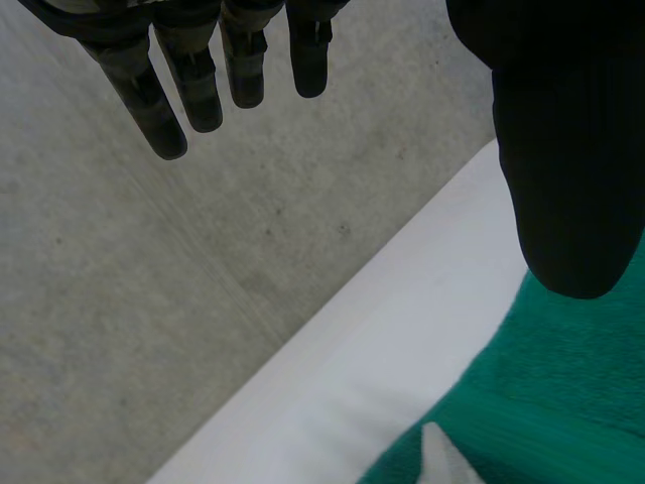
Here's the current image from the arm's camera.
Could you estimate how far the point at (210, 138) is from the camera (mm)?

Looks like 618 mm.

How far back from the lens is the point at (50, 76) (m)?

I'd say 0.536 m.

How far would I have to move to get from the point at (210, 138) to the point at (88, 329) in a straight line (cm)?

Straight line: 32.4 cm.

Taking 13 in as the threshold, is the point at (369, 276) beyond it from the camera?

yes

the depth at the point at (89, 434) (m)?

Roughly 0.501 m.

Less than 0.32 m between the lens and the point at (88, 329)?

no

